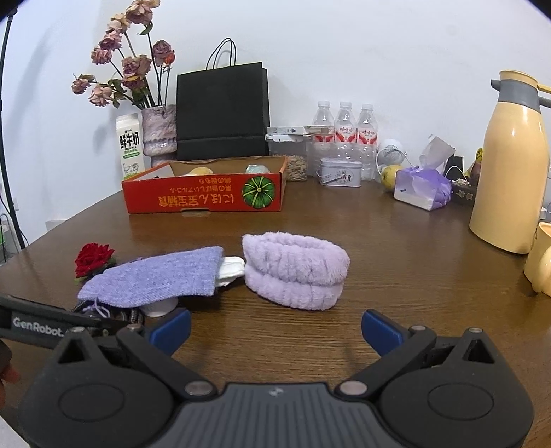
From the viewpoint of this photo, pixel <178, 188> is 0.47 metres away.
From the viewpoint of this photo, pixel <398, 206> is 0.51 metres away.
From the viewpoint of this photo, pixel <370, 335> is 0.12 metres away.
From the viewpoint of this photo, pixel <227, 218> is 0.45 metres away.
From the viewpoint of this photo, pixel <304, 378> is 0.16 metres away.
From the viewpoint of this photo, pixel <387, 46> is 0.60 metres away.
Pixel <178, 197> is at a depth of 0.48 metres.
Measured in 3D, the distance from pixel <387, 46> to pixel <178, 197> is 0.72 metres.
